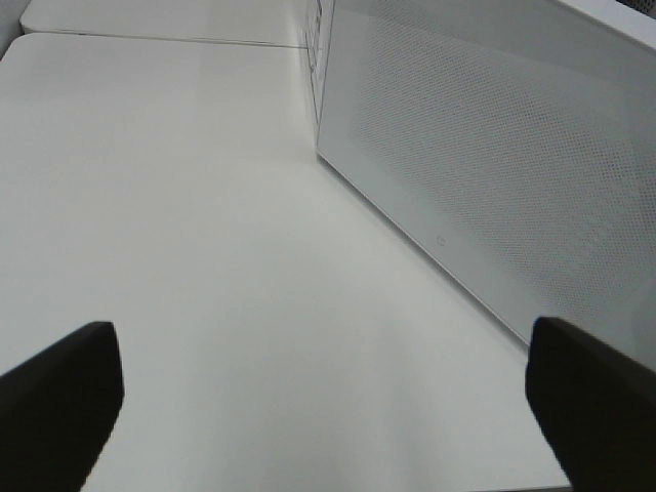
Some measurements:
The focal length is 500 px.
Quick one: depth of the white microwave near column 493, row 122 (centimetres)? 34.1
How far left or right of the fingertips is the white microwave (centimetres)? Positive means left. -11.6
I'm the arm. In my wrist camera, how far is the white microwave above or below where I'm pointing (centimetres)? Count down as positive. -1.5
